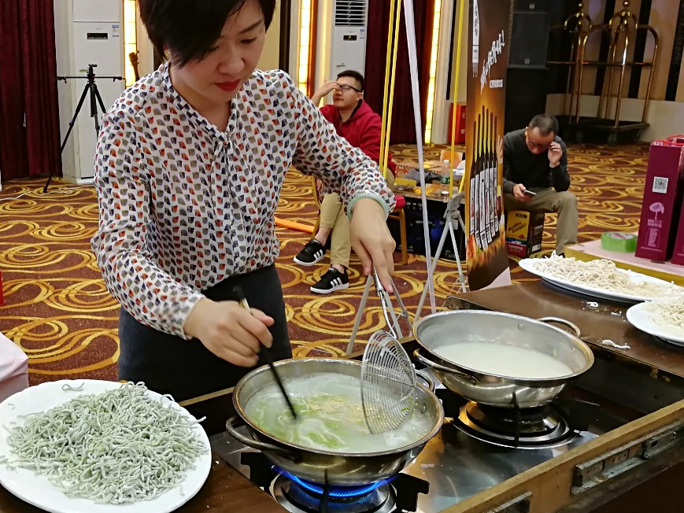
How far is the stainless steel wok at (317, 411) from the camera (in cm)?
90.0
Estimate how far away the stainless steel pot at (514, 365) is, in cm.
127.5
